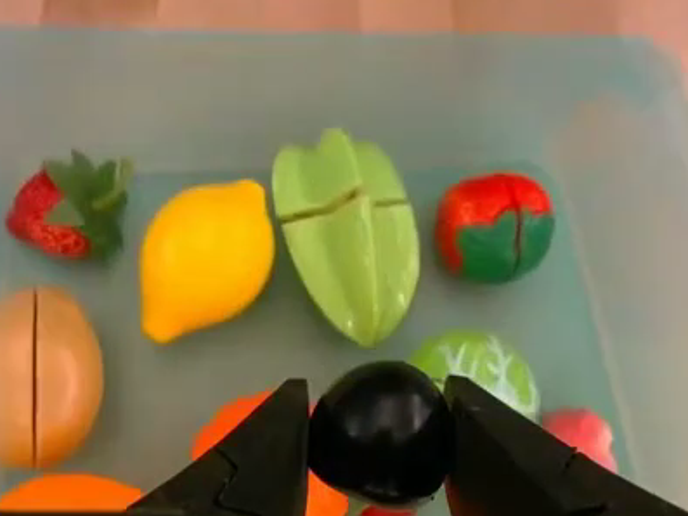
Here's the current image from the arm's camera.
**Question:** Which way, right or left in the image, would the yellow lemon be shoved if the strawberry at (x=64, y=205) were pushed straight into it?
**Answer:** Right.

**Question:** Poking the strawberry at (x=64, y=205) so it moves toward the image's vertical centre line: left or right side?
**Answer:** Left.

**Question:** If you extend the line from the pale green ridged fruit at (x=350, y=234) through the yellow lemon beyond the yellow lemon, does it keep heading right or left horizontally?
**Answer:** Left.

